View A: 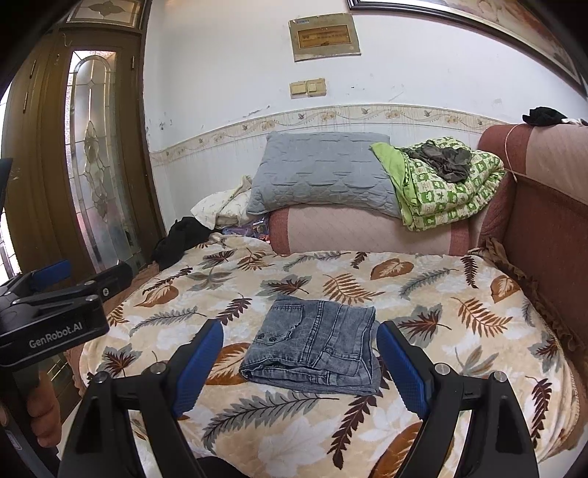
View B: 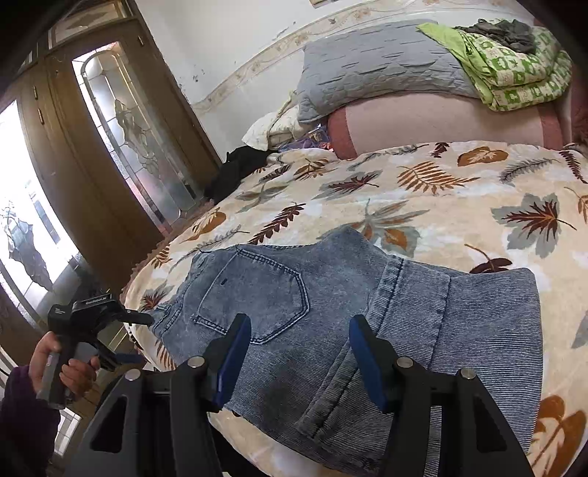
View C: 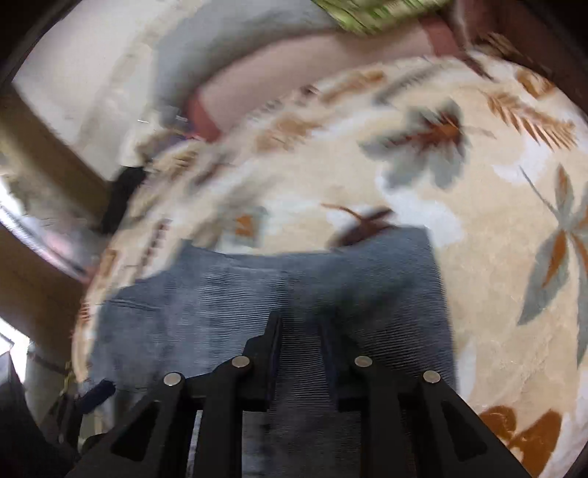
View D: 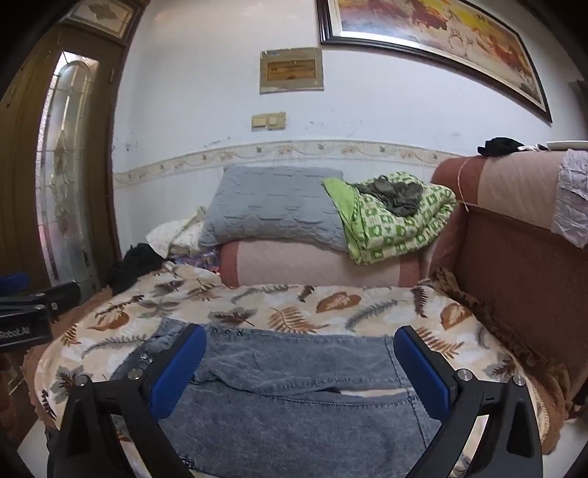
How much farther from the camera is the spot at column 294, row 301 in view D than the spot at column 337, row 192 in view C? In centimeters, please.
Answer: 53.7 centimetres
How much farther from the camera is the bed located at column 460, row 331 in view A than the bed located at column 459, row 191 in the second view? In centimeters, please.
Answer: 10.2 centimetres
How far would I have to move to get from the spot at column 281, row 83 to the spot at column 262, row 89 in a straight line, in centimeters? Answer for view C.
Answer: 5.4 centimetres
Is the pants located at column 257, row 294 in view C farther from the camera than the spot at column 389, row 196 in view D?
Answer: No
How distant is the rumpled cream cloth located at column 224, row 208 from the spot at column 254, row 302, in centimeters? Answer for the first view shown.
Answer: 52.1 centimetres
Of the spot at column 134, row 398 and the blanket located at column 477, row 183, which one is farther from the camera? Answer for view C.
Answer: The spot at column 134, row 398
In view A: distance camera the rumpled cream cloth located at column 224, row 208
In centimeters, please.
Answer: 93.5 centimetres
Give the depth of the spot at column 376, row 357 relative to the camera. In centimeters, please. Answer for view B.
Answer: 8.1 centimetres
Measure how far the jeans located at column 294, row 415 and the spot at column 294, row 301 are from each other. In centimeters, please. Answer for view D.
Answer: 43.9 centimetres
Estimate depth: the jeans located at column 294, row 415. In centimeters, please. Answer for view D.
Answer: 32.2 centimetres
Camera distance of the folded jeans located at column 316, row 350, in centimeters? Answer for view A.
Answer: 36.7 centimetres
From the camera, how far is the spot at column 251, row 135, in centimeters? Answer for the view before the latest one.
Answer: 41.3 centimetres
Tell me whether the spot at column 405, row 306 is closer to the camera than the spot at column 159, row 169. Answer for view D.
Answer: Yes
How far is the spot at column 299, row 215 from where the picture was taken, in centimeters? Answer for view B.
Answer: 44.9 centimetres
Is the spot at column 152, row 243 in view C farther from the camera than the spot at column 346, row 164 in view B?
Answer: No
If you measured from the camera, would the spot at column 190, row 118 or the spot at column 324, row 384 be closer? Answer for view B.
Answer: The spot at column 324, row 384
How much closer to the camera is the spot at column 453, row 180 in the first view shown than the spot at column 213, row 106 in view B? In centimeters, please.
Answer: 53.7 centimetres
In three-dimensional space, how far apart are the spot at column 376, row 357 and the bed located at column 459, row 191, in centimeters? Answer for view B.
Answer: 35.1 centimetres
